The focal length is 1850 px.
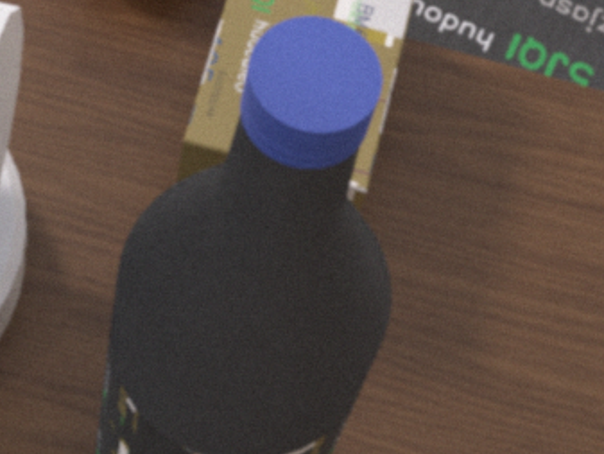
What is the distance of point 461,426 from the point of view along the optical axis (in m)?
0.704

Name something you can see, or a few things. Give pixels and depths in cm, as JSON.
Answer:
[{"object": "bottle", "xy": [244, 329], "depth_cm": 47.6}]

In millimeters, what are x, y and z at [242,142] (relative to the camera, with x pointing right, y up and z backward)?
(-14, 19, -428)

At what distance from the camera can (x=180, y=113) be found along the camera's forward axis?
746mm

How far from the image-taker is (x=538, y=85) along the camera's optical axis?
0.776 m

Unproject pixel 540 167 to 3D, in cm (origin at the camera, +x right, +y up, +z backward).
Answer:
(9.8, 2.4, -75.8)

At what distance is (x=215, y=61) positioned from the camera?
2.219ft

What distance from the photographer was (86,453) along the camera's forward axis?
680 millimetres

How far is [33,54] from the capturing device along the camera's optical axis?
0.749 m

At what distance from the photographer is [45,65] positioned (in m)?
0.748

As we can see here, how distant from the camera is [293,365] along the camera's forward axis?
485mm
